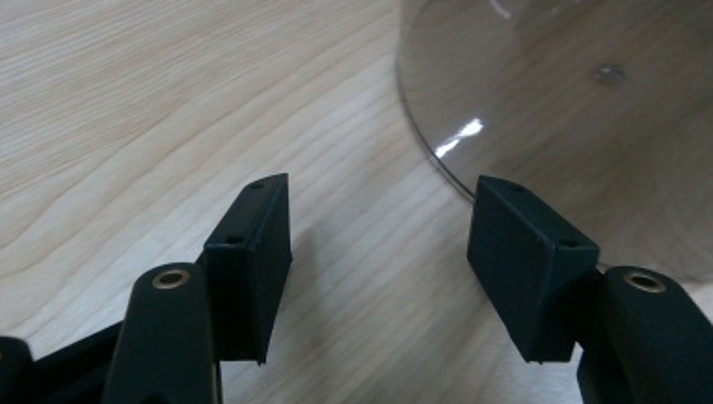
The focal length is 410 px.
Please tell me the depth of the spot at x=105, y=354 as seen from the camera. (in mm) Maybe 63 mm.
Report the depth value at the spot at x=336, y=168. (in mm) The camera is 123 mm from the spot at x=336, y=168.
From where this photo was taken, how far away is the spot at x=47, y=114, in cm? I'd estimate 13.2 cm.
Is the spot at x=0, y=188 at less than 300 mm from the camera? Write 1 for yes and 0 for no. 1
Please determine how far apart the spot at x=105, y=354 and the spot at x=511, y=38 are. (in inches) Around 5.8 in.
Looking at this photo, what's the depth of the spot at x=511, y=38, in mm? Roughly 142 mm.
